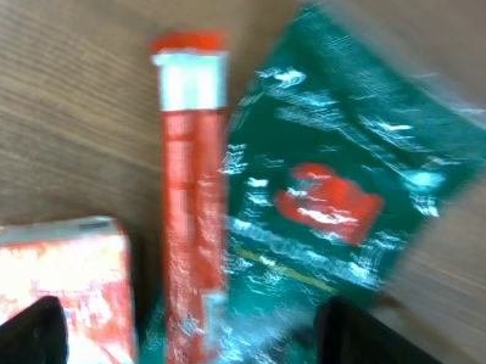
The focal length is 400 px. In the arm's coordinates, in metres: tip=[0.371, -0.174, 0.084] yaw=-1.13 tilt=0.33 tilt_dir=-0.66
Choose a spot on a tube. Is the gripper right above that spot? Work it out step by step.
Tube: pixel (190, 177)
Spot straight below the gripper: (134, 189)
Offset right in the image ≈ 0.021 m
Offset up in the image ≈ 0.011 m
Image right, in the arm's axes = (cos(yaw), sin(yaw)) = (cos(-1.13), sin(-1.13)) = (0.427, -0.904)
Image up, in the arm's axes = (-sin(yaw), cos(yaw)) = (0.904, 0.427)
Move = offset right · image right + offset up · image up = 0.021 · (0.427, -0.904) + 0.011 · (0.904, 0.427) = (0.019, -0.014) m
Target = tip + move = (0.371, -0.174) + (0.019, -0.014) = (0.390, -0.188) m
Distance to move = √(0.019² + (-0.014)²) = 0.024 m
Lined up (within 0.02 m)? 0.024 ≥ 0.02, so no
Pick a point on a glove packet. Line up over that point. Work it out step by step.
Glove packet: pixel (355, 189)
Spot straight below the gripper: (134, 189)
Offset right in the image ≈ 0.106 m
Offset up in the image ≈ -0.003 m
Image right, in the arm's axes = (cos(yaw), sin(yaw)) = (cos(-1.13), sin(-1.13)) = (0.427, -0.904)
Image up, in the arm's axes = (-sin(yaw), cos(yaw)) = (0.904, 0.427)
Move = offset right · image right + offset up · image up = 0.106 · (0.427, -0.904) + (-0.003) · (0.904, 0.427) = (0.043, -0.097) m
Target = tip + move = (0.371, -0.174) + (0.043, -0.097) = (0.414, -0.271) m
Distance to move = √(0.043² + (-0.097)²) = 0.106 m
Lined up before the move (within 0.02 m)? 0.106 ≥ 0.02, so no
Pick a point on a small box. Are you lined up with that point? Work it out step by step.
Small box: pixel (56, 279)
Spot straight below the gripper: (134, 189)
Offset right in the image ≈ -0.036 m
Offset up in the image ≈ -0.025 m
Image right, in the arm's axes = (cos(yaw), sin(yaw)) = (cos(-1.13), sin(-1.13)) = (0.427, -0.904)
Image up, in the arm's axes = (-sin(yaw), cos(yaw)) = (0.904, 0.427)
Move = offset right · image right + offset up · image up = -0.036 · (0.427, -0.904) + (-0.025) · (0.904, 0.427) = (-0.038, 0.022) m
Target = tip + move = (0.371, -0.174) + (-0.038, 0.022) = (0.333, -0.152) m
Distance to move = √((-0.038)² + 0.022²) = 0.044 m
Lined up (within 0.02 m)? 0.044 ≥ 0.02, so no
